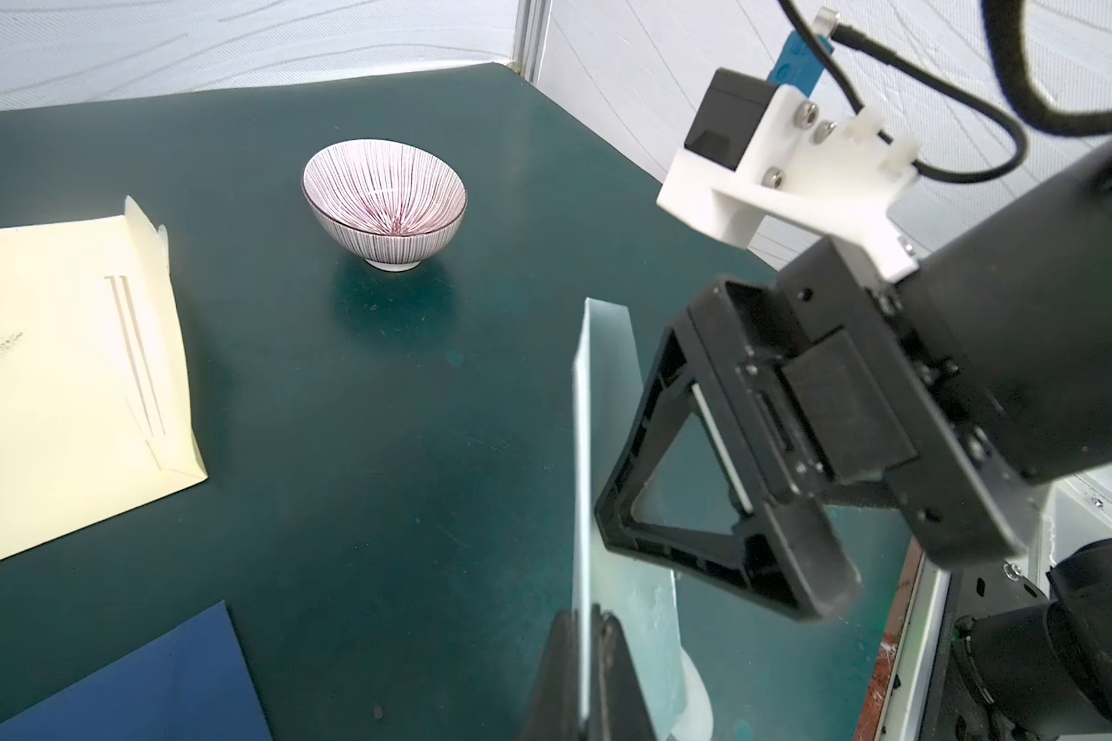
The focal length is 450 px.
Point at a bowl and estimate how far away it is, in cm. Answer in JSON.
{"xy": [385, 195], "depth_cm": 37.2}
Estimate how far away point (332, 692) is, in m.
0.205
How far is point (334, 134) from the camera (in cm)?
44.6
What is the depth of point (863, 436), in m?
0.093
